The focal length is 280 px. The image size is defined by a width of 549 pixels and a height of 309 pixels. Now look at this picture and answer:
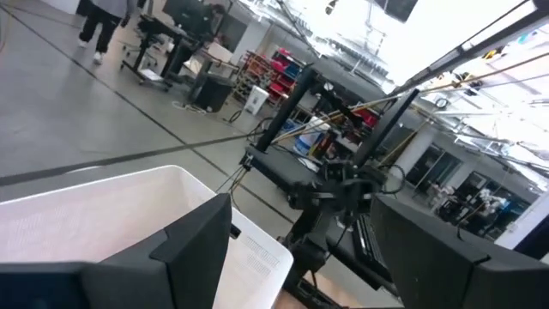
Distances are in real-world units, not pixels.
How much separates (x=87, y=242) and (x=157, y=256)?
0.479 m

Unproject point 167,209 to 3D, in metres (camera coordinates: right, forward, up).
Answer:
(-0.221, 0.562, -0.104)

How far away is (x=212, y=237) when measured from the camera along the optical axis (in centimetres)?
8.3

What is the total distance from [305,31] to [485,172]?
13.903ft

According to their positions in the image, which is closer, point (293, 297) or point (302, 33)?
point (293, 297)

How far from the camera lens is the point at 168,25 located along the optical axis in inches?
160.24

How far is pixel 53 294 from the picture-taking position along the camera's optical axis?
3.6 centimetres

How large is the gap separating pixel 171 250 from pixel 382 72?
18.573 feet

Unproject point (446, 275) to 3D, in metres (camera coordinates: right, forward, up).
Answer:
(0.041, 0.066, -0.028)

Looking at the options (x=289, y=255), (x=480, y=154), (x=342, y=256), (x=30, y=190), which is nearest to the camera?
(x=289, y=255)

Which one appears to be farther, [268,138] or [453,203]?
[453,203]

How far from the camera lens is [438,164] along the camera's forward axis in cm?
514.3

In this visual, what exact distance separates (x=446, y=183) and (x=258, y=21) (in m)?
4.655

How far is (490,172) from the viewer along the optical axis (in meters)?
5.008

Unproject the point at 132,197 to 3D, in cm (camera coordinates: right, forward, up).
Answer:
(-25.2, 48.3, -7.0)

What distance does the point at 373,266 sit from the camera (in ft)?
3.354

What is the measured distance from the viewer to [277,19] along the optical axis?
17.463 feet

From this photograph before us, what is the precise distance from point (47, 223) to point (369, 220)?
4.190 ft

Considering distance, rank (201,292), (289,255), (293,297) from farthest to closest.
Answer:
1. (293,297)
2. (289,255)
3. (201,292)

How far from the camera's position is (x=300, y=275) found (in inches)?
30.28

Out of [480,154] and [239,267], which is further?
[480,154]

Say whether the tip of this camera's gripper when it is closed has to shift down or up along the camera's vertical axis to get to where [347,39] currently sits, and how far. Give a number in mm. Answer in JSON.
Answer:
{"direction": "up", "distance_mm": 2251}

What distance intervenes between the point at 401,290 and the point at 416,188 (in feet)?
19.019

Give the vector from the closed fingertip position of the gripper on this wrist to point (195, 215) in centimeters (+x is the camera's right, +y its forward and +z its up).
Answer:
(-3.5, -2.6, 0.1)

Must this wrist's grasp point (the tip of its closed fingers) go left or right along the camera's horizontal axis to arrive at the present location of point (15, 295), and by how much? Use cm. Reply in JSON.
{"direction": "left", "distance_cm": 4.4}

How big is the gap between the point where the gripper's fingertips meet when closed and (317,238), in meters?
0.709

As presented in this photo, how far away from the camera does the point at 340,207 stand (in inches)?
22.55
